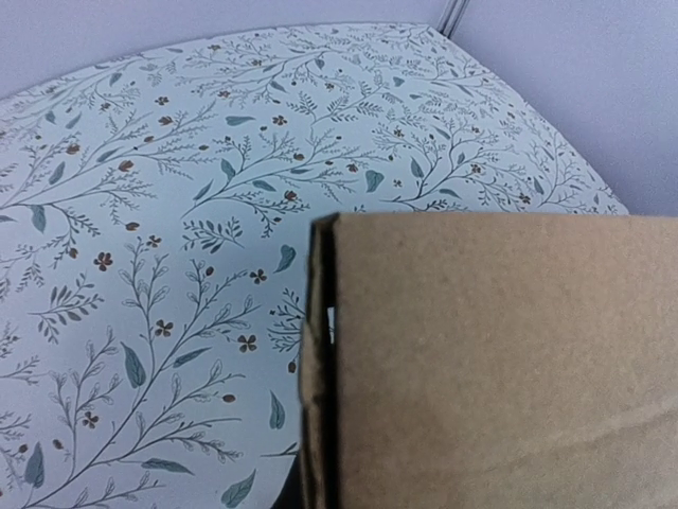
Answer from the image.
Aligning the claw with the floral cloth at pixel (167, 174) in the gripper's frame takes 6.2 in to the left and 0.8 in up.
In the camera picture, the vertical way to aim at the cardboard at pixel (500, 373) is up.
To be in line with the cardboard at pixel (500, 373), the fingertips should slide 1.2 in to the right.
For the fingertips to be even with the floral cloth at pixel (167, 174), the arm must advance 9.7 in.
